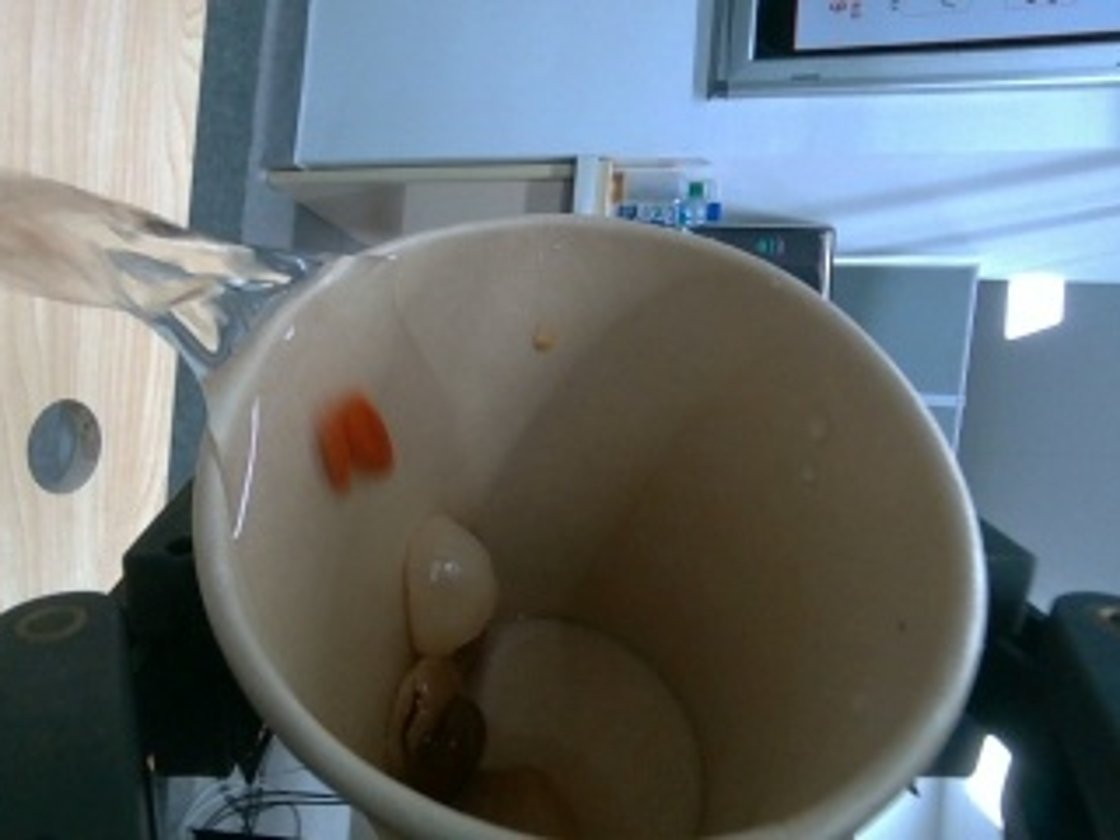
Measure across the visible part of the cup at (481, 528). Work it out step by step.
Real span ~ 7.0 cm
Edge pixels: (197, 528), (974, 528)
Span in pixels = 974 - 197 = 777 px
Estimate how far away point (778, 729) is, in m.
0.090
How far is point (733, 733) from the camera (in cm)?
10.5
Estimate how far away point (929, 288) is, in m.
1.927
